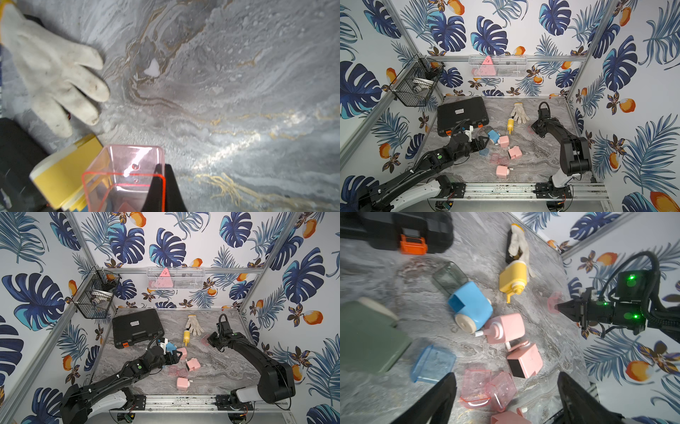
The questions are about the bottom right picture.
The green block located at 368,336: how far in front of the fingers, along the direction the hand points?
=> approx. 4.9cm
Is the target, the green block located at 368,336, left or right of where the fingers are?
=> left
